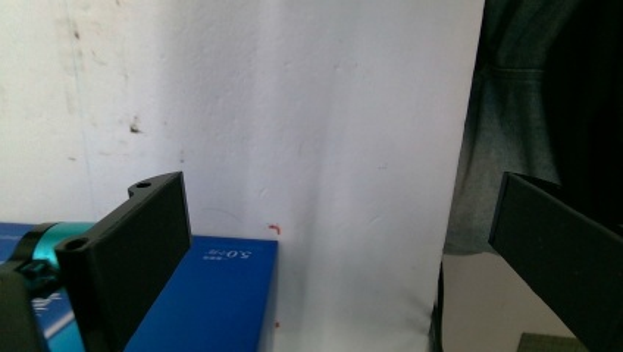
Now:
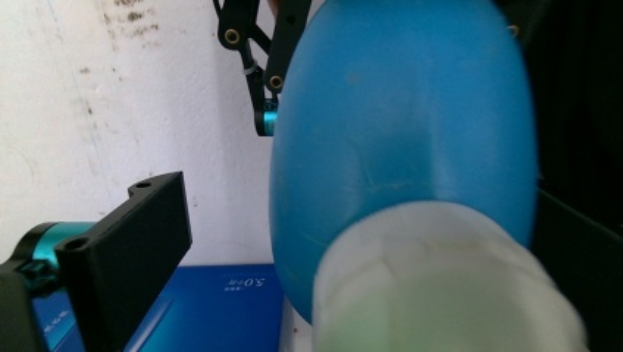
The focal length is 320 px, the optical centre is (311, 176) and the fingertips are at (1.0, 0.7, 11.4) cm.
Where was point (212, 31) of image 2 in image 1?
out of view
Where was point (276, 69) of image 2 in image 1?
out of view
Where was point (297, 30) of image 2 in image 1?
out of view
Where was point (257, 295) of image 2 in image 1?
[243, 272]
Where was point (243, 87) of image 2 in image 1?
[254, 29]
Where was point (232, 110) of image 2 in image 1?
[239, 54]
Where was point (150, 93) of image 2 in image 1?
[150, 23]
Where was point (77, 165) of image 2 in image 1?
[51, 97]
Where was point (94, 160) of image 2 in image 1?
[73, 94]
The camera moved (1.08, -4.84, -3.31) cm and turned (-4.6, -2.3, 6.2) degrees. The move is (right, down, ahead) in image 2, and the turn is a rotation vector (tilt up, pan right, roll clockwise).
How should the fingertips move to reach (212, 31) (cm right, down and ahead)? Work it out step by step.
In image 1: out of view, so can't triangulate
Estimated depth ≈ 24.3 cm
Right of the camera = (x − centre x) × depth / focal length = (212 − 311) × 24.3 / 320 = -7.5 cm
Down from the camera = (y − centre y) × depth / focal length = (31 − 176) × 24.3 / 320 = -11.0 cm
From the fingertips = (right, down, depth) − fingertips = (-7.5, -11.0, 24.3) − (1.0, 0.7, 11.4) = (-8.5, -11.7, 12.9) cm
Is that point where the fingertips would close? no
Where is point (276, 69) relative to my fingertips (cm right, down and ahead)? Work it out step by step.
In image 1: out of view, so can't triangulate
Estimated depth ≈ 12.9 cm
Right of the camera = (x − centre x) × depth / focal length = (276 − 311) × 12.9 / 320 = -1.4 cm
Down from the camera = (y − centre y) × depth / focal length = (69 − 176) × 12.9 / 320 = -4.3 cm
From the fingertips = (right, down, depth) − fingertips = (-1.4, -4.3, 12.9) − (1.0, 0.7, 11.4) = (-2.4, -5.0, 1.5) cm
Is that point where the fingertips would close? no
